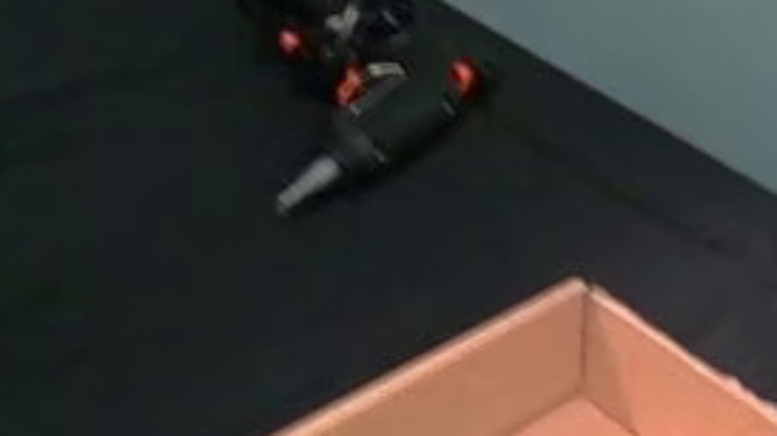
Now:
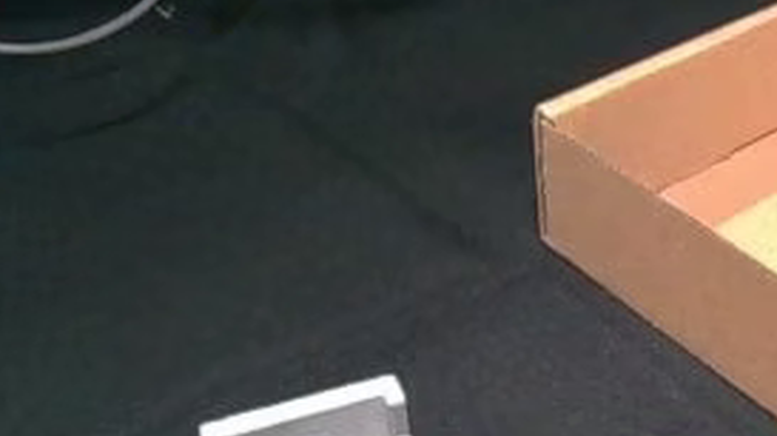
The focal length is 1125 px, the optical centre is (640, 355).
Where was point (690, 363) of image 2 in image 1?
out of view
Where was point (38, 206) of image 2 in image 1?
out of view
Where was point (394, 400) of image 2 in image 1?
out of view
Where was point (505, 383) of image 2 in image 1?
out of view
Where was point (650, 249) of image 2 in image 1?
out of view
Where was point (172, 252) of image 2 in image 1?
out of view
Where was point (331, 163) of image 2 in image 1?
out of view
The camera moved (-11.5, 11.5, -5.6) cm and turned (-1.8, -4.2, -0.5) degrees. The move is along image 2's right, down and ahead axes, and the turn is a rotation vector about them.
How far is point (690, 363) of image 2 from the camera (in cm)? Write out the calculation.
Match in image 1: out of view, so can't triangulate
Depth ~ 26.7 cm
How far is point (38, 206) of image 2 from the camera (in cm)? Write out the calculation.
Match in image 1: out of view, so can't triangulate
Depth ~ 30.1 cm
